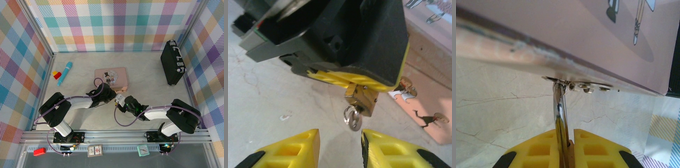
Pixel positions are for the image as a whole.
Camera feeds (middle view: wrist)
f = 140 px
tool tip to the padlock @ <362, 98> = 3.0 cm
